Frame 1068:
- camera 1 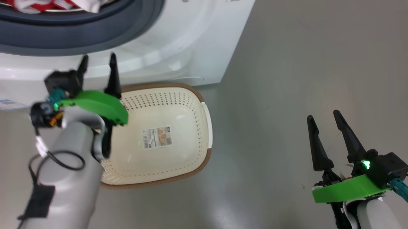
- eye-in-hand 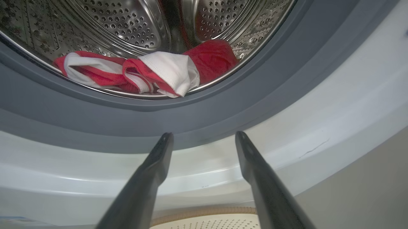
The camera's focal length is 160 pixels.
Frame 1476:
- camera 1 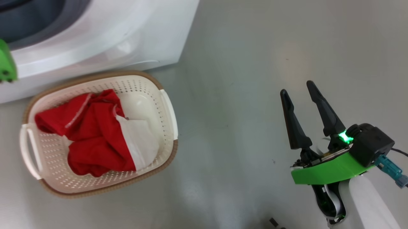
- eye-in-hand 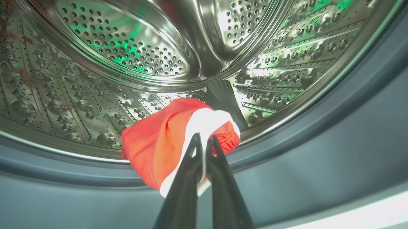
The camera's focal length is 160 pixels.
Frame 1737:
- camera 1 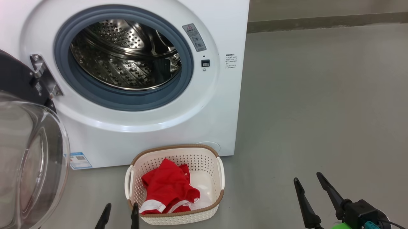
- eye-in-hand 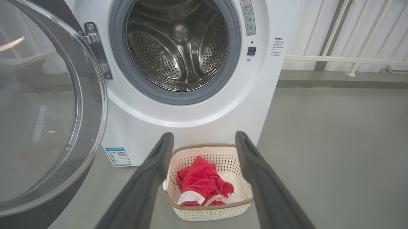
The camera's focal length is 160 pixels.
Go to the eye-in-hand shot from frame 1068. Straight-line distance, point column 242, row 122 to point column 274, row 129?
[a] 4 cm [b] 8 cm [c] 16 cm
a

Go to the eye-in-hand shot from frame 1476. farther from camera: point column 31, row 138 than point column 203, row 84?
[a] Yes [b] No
b

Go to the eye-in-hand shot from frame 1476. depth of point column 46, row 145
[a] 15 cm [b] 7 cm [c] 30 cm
a

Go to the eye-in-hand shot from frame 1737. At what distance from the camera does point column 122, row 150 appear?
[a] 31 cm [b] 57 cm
b

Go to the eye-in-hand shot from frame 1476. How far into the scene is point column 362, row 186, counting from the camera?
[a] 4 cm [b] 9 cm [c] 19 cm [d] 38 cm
b

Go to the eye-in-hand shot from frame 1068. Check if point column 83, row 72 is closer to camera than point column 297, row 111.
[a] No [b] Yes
a

